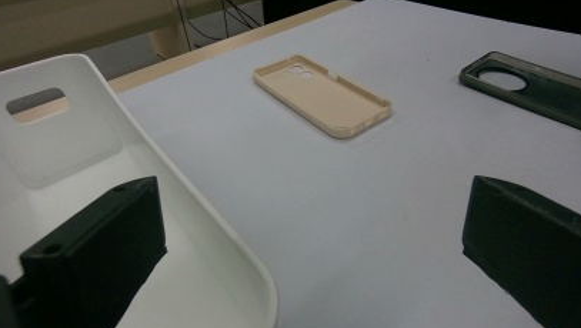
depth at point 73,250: 5.6 centimeters
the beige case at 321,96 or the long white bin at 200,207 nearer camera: the long white bin
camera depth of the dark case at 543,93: 34.0 centimeters
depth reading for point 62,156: 27.3 centimeters
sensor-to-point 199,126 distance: 32.9 centimeters
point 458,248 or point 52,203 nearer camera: point 458,248
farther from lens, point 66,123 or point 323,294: point 66,123
